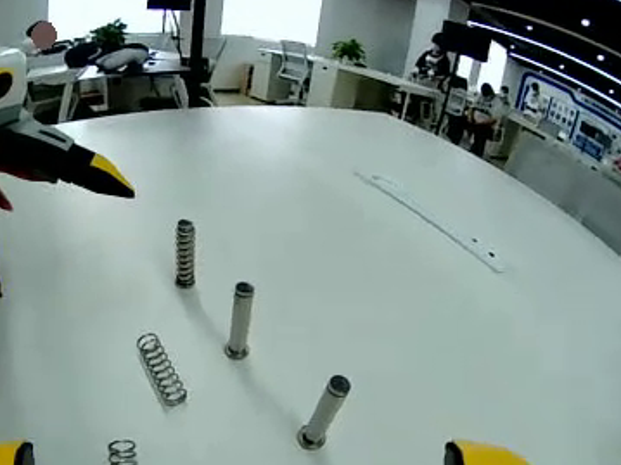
Q: Taking depth into account, what's the distance between the spot at (x=473, y=318) and the spot at (x=241, y=165), in centimeters? No need to be exact. Return JSON.
A: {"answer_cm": 38}
Q: Taking depth into account, what's the distance between the spot at (x=262, y=76) and the spot at (x=168, y=2), in centimeters? No need to be exact. Return JSON.
A: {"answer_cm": 156}
Q: Taking depth into account, what's the distance between the spot at (x=275, y=273) and the spot at (x=40, y=305), in centimeters? No need to be exact. Return JSON.
A: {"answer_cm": 21}
Q: The spot at (x=298, y=33): how much farther than the spot at (x=473, y=318), in centimeters? No need to be exact. Return JSON.
A: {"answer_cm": 436}
Q: Range to the spot at (x=275, y=273), in centimeters? No need to be exact. Return JSON.
A: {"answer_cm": 33}
Q: Which is further into the scene, the spot at (x=262, y=76) or the spot at (x=40, y=305)? Return JSON.
A: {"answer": "spot at (x=262, y=76)"}
